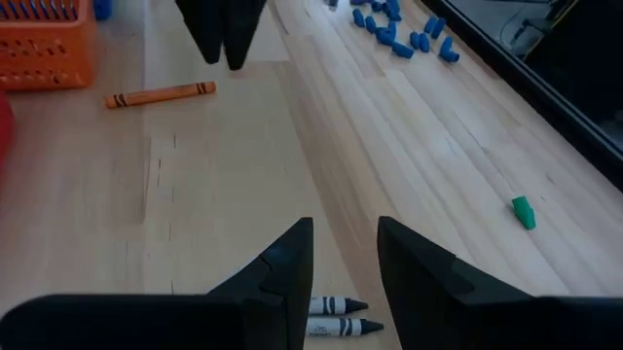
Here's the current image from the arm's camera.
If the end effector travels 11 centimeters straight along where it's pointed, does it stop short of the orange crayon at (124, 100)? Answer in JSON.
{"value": true}
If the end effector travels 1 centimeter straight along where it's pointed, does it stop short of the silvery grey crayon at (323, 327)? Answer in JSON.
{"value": true}
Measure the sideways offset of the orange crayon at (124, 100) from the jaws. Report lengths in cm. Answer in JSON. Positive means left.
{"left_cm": 15.5}
